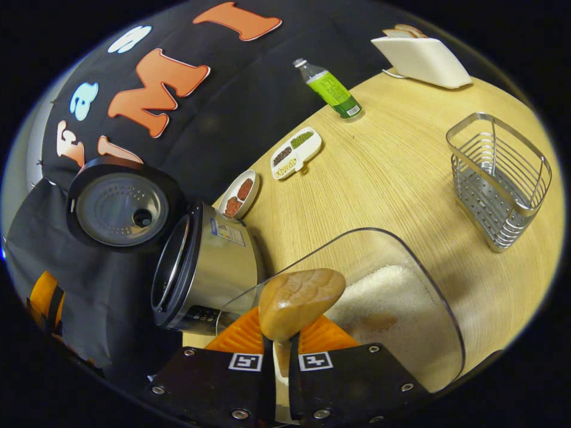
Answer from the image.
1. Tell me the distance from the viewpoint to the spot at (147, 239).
The estimated depth of the spot at (147, 239) from the camera is 350 mm.
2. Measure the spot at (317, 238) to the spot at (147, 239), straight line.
The segment joining the spot at (317, 238) and the spot at (147, 239) has a length of 367 mm.
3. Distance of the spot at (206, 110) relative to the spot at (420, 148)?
The straight-line distance between the spot at (420, 148) and the spot at (206, 110) is 634 mm.
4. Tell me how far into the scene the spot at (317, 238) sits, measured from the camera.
The depth of the spot at (317, 238) is 296 mm.
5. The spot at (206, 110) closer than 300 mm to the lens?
no
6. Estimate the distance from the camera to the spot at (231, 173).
The depth at the spot at (231, 173) is 760 mm.
